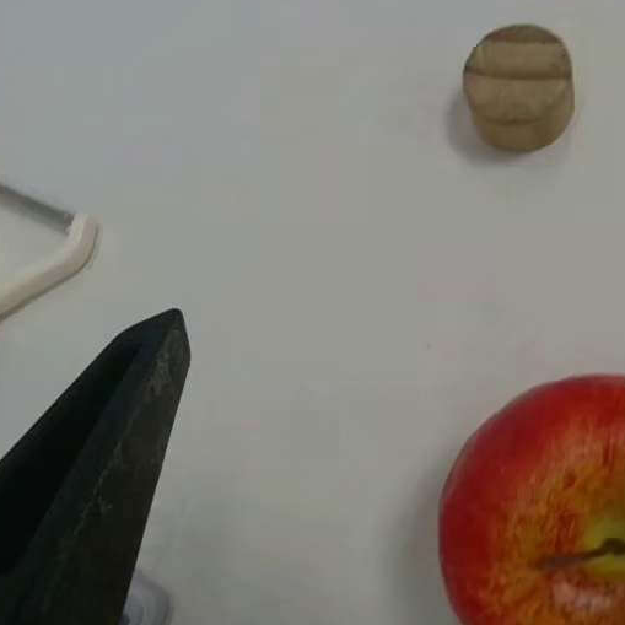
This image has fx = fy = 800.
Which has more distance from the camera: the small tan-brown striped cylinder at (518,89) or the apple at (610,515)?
small tan-brown striped cylinder
